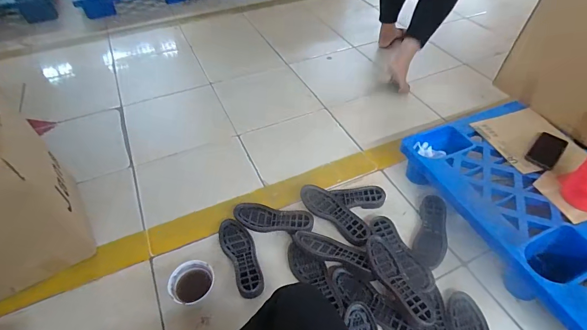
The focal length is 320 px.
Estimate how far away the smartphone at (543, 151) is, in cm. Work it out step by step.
Opposite edges: (555, 135), (536, 165)
Physical size across the line of sight ≈ 11.2 cm
Size in the image = √((555 − 536)² + (165 − 135)²) = 36 px
Distance = focal length × physical size ÷ size in the image = 320 × 11.2 ÷ 36 = 99.6 cm
